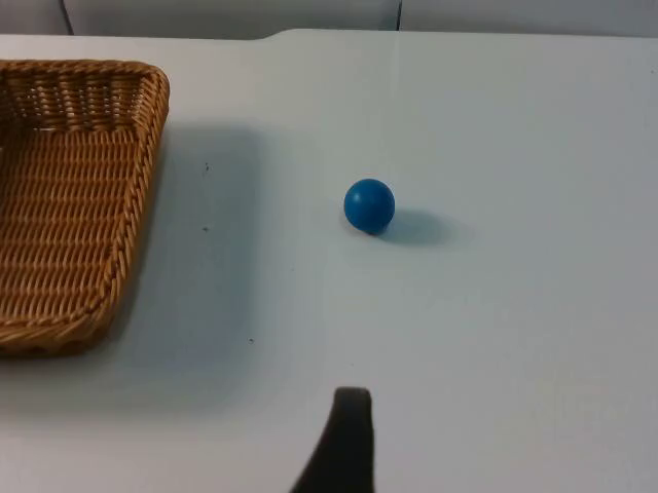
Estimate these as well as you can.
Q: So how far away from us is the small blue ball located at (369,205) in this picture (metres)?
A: approx. 0.503 m
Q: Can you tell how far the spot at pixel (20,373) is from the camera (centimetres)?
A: approx. 44.1 cm
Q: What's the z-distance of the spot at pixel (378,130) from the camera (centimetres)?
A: approx. 62.8 cm
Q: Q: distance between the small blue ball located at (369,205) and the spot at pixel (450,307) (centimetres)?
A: approx. 10.3 cm
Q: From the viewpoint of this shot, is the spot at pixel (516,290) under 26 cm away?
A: no
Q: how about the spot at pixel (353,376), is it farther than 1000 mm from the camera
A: no
